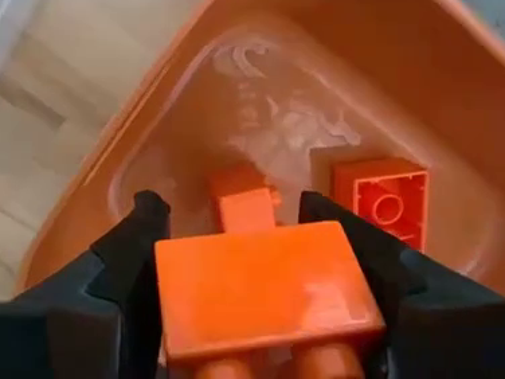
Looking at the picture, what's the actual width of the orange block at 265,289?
18 mm
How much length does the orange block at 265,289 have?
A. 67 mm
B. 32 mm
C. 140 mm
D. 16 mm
B.
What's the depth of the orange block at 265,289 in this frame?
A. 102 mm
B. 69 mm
B.
